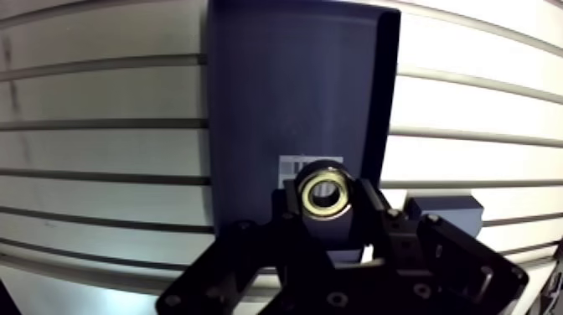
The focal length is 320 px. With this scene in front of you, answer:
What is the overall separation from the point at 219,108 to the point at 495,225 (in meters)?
0.323

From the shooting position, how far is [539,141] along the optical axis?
25.8 cm

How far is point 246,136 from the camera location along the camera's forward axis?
0.241 meters

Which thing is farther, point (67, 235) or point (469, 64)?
point (67, 235)

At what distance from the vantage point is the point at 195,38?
0.216 metres

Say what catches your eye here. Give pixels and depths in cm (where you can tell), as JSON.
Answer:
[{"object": "bearing", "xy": [307, 194], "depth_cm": 17.7}, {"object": "white label", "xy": [293, 166]}]

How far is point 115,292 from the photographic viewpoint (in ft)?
0.993

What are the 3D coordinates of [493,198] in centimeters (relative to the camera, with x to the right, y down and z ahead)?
(23.7, 4.0, 27.9)

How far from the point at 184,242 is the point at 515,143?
1.127 feet

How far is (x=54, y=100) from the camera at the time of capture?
0.229 meters

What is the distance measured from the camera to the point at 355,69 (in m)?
0.222

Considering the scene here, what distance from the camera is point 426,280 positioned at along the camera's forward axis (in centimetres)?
8.4

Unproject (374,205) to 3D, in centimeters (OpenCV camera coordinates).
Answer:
(4.9, 2.1, 14.3)

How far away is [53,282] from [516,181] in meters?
0.544

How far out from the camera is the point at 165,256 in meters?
0.296

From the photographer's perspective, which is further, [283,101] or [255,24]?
[283,101]

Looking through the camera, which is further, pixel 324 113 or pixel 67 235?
pixel 67 235

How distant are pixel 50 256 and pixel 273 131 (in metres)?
0.298
